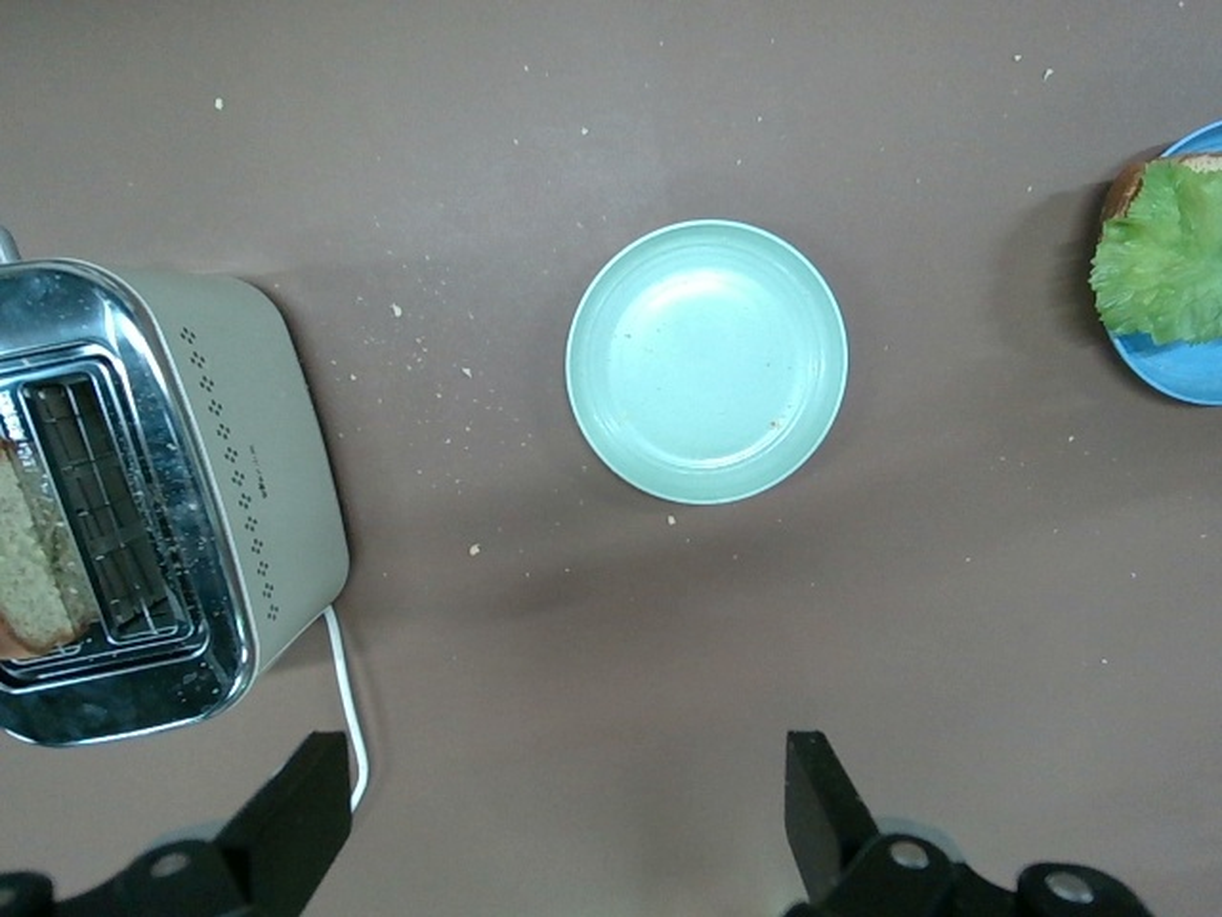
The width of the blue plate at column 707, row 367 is 0.20 metres.
